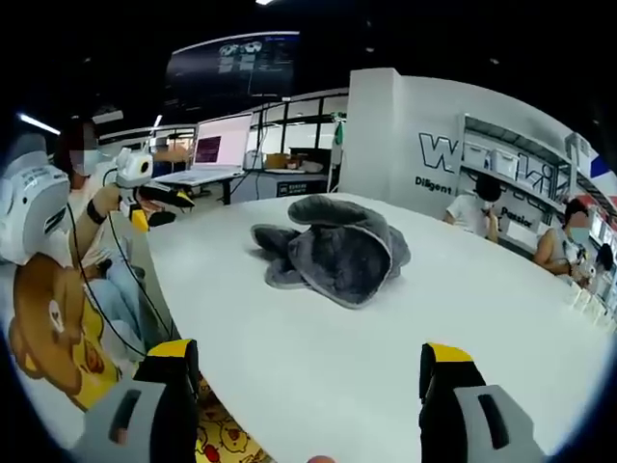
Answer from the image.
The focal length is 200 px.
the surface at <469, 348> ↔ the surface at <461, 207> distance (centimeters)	159.0
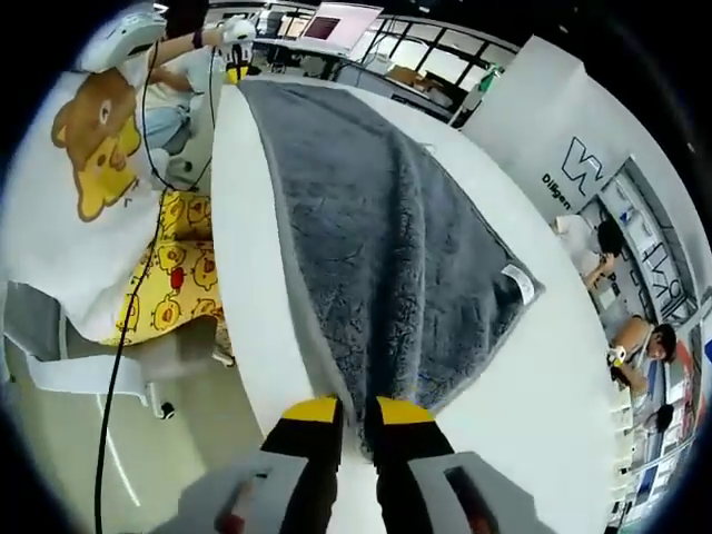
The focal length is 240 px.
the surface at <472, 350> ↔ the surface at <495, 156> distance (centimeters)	295.7
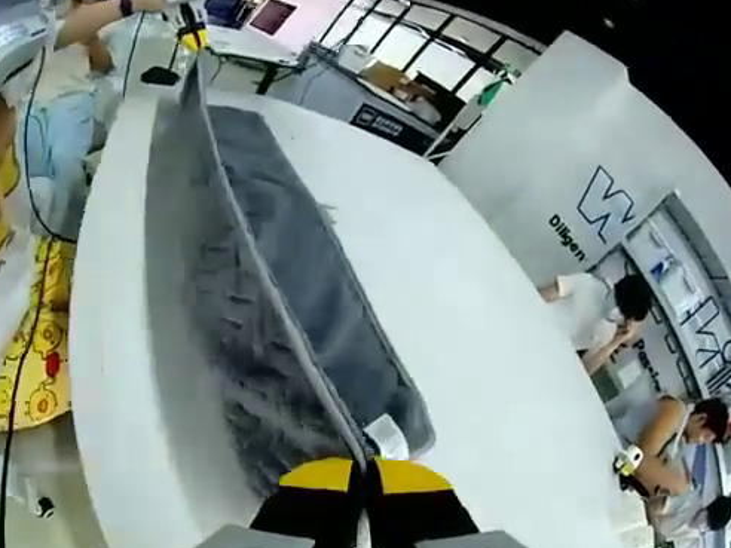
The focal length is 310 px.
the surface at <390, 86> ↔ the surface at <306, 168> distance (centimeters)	279.6
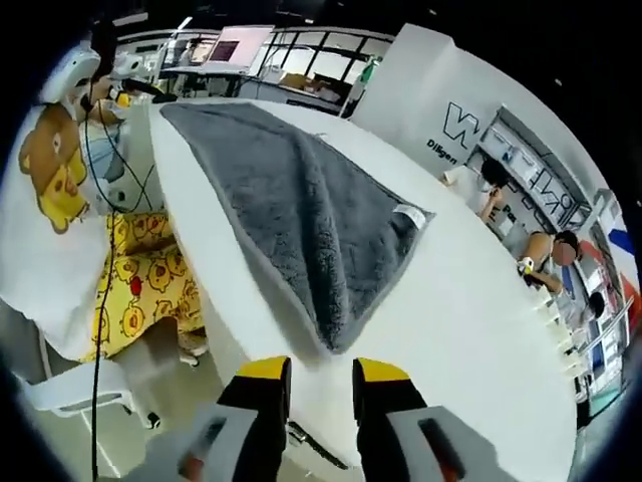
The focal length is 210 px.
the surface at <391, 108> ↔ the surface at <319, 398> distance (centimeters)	318.0
